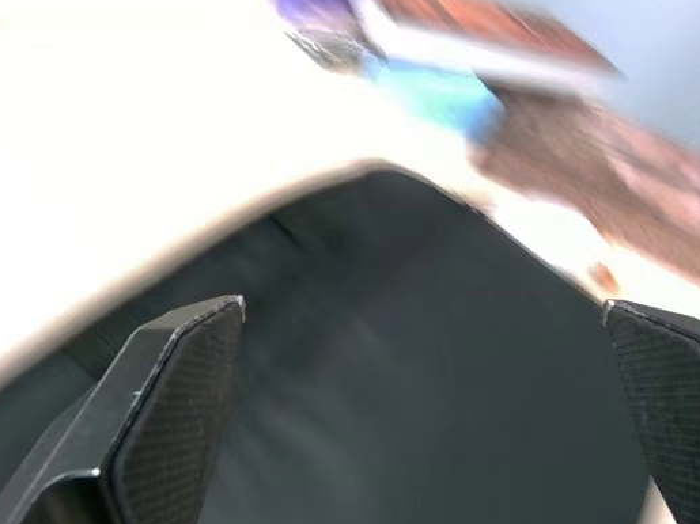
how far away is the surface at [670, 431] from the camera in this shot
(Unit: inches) approximately 3.1 inches
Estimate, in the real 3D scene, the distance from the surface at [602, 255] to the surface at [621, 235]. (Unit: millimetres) approximately 47 millimetres
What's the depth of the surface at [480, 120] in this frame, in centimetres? approximately 55.0 centimetres
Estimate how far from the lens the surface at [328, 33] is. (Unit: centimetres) approximately 60.7 centimetres
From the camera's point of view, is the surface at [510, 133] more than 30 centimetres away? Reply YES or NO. YES
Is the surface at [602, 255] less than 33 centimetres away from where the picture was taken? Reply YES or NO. NO
